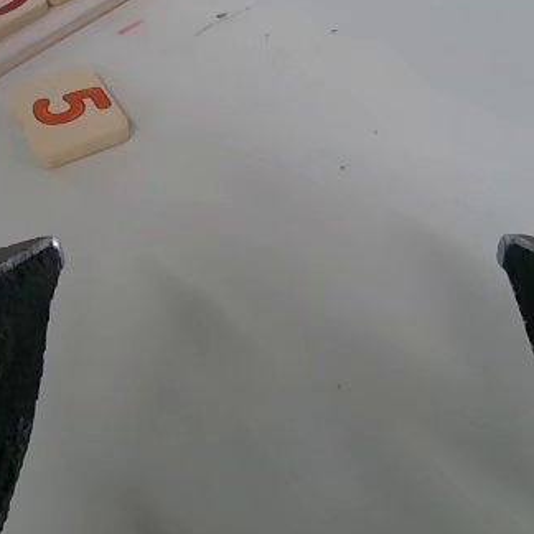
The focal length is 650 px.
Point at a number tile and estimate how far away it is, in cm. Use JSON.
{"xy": [66, 112], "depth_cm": 18.4}
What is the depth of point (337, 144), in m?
0.175
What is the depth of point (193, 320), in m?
0.139
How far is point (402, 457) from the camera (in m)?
0.115
